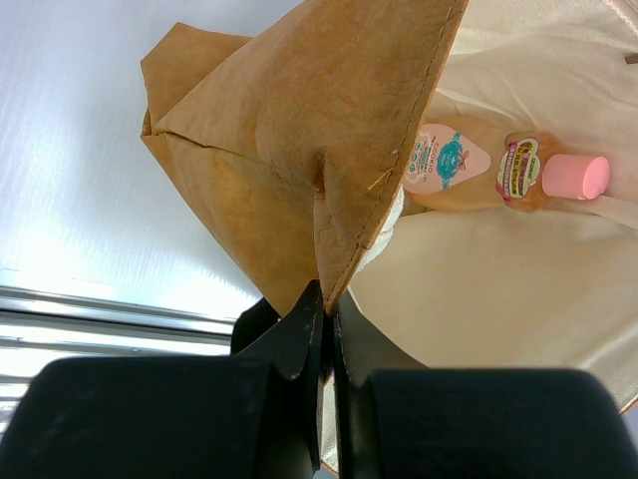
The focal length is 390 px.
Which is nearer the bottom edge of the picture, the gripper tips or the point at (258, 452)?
The point at (258, 452) is closer to the bottom edge than the gripper tips.
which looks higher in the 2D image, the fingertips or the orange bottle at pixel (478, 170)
In the 2D image, the orange bottle at pixel (478, 170) appears higher than the fingertips.
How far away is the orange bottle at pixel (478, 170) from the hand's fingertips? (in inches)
It's 9.0 inches.
